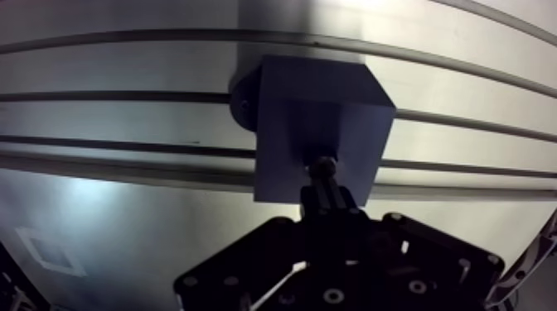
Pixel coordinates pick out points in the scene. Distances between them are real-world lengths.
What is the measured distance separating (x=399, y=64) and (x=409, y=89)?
2.4 centimetres

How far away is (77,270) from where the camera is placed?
14.86 inches

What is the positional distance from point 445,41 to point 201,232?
0.279 m

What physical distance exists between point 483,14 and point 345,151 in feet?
0.548

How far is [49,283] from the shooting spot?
41.6cm

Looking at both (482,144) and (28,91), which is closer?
(28,91)

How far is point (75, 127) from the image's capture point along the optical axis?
251 millimetres

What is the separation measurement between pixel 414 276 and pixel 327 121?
0.099m

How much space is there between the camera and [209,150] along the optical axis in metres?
0.269

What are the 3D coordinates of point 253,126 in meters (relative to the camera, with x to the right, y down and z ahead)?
(-0.010, -0.024, 0.234)

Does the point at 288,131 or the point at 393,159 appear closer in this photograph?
the point at 288,131

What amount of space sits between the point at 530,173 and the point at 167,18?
399mm

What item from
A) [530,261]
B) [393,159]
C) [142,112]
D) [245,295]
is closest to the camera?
[245,295]

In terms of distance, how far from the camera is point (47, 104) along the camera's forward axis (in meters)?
0.237

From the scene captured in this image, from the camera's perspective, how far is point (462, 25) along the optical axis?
190 mm

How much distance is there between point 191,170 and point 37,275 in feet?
1.266

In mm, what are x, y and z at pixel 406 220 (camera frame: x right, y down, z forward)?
(61, 27, 127)

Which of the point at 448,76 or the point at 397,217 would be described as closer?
the point at 397,217

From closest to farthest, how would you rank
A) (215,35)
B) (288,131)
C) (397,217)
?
(397,217) → (288,131) → (215,35)

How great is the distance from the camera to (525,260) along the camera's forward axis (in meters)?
0.347

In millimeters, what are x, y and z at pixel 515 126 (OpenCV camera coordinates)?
(246, -32, 242)

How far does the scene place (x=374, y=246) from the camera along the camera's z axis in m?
0.104

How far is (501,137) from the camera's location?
24.6 cm
